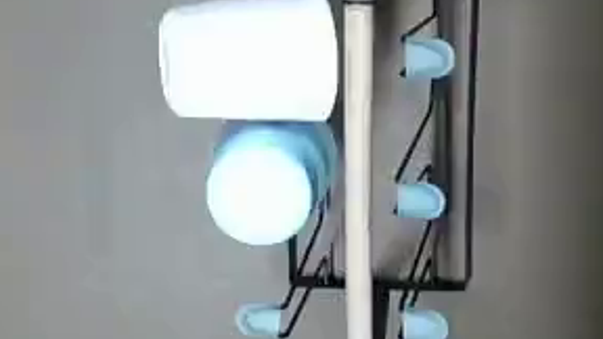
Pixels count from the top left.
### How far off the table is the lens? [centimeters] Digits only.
56.6

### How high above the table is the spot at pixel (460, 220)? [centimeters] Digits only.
0.0

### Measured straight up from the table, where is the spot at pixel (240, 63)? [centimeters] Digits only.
16.0

